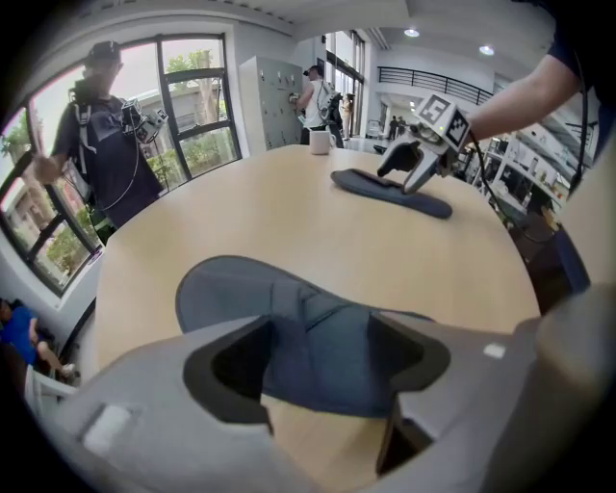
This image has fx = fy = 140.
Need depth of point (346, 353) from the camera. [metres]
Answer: About 0.080 m
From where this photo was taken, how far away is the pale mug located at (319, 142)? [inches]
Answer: About 19.8 in
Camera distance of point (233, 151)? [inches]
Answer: About 76.2 in
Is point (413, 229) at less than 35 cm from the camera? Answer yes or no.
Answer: Yes
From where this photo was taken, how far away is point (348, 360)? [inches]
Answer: About 3.0 in
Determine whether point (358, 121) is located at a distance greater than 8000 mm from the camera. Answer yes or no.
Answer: No
